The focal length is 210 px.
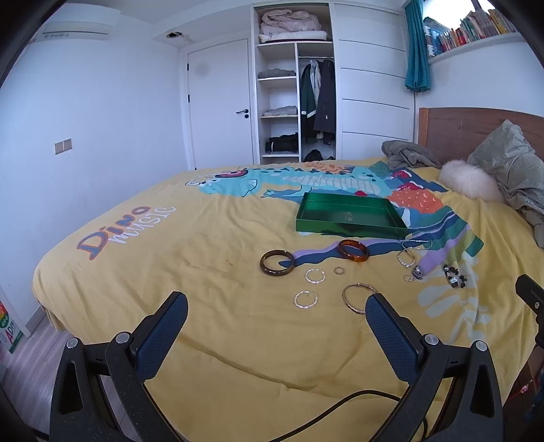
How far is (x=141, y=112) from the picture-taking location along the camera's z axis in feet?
5.22

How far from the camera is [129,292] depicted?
1.101 ft

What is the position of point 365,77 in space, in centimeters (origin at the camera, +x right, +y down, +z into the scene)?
(75.8, -131.4, 130.4)

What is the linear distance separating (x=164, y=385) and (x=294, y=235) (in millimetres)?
436

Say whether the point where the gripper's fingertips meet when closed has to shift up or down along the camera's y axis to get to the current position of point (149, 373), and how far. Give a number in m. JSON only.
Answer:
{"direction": "down", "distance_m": 0.023}

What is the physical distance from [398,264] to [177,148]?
271.5 cm

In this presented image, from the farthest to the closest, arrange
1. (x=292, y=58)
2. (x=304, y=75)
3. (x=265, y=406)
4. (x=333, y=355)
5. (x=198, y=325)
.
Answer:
(x=292, y=58) → (x=304, y=75) → (x=198, y=325) → (x=333, y=355) → (x=265, y=406)

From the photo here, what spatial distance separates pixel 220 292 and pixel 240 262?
9.8 cm

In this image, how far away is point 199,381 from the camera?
8.44 inches

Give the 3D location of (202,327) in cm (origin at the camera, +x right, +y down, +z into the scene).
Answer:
(-11.9, 15.4, 29.8)

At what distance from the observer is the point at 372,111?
1447 millimetres

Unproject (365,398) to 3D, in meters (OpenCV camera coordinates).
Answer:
(0.110, 0.207, 0.180)

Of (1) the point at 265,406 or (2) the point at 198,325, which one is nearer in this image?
(1) the point at 265,406

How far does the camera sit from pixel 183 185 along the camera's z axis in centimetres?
102.4

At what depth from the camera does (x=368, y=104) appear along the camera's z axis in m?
1.43

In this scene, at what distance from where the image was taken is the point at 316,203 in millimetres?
707

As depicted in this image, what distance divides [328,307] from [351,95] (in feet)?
5.81

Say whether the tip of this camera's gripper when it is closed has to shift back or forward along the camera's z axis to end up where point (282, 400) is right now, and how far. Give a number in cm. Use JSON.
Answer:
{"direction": "forward", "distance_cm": 6.6}

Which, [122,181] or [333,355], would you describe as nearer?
[333,355]

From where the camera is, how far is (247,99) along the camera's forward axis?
206.6 centimetres

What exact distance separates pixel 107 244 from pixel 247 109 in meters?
2.20

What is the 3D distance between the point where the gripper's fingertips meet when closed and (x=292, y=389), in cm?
18.6

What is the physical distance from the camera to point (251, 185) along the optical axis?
92.0 cm

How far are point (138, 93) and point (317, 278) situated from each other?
7.847 feet

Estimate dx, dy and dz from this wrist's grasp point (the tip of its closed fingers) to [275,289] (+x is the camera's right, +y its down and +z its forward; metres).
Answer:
(-0.001, 0.072, 0.244)

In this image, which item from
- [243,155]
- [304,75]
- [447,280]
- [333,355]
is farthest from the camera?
[243,155]

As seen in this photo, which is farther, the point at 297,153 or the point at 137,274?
the point at 297,153
